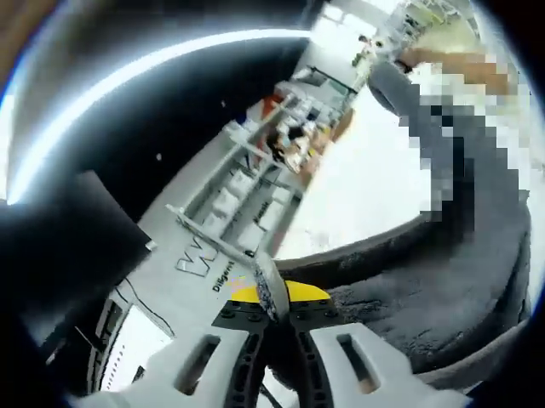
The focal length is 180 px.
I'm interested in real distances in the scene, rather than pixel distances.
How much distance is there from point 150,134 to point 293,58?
14.460 ft

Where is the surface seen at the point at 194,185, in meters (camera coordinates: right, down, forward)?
(-1.384, -0.312, 2.838)

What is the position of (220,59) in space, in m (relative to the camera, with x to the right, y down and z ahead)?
(-0.826, -2.181, 1.955)

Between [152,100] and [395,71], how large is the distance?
7.452ft

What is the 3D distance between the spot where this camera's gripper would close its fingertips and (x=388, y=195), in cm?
38.6

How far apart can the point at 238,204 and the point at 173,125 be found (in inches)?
59.70

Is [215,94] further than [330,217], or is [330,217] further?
[215,94]

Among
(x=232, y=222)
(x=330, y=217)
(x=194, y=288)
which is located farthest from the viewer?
(x=232, y=222)

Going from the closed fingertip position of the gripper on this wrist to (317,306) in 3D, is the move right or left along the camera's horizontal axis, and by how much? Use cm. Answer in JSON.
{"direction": "right", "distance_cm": 2.2}

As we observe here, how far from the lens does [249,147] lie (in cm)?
268.6

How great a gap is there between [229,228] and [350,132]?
2.218 m

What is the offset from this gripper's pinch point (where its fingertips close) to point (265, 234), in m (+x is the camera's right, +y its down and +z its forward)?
(-0.146, 0.371, 2.364)

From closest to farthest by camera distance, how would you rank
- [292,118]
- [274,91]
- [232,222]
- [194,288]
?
[194,288]
[232,222]
[292,118]
[274,91]

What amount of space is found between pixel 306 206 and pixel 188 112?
2333 millimetres

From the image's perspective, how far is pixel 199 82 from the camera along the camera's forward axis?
6.534ft

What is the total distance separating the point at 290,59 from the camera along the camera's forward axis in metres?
3.810

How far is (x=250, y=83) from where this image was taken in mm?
3186

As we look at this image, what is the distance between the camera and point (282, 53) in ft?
10.602

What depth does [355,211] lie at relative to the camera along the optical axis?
1.668 ft

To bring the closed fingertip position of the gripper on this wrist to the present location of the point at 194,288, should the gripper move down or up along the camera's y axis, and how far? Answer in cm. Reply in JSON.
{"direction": "down", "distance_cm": 114.8}

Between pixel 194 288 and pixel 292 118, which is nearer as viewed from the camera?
pixel 194 288

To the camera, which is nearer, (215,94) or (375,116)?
(375,116)

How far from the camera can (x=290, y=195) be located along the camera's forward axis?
9.043ft

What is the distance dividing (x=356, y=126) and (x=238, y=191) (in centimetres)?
176.0

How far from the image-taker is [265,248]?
93.61 inches

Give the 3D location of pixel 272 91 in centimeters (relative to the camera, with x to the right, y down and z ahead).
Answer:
(-10.6, -311.5, 427.7)

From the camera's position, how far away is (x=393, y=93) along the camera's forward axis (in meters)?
0.277
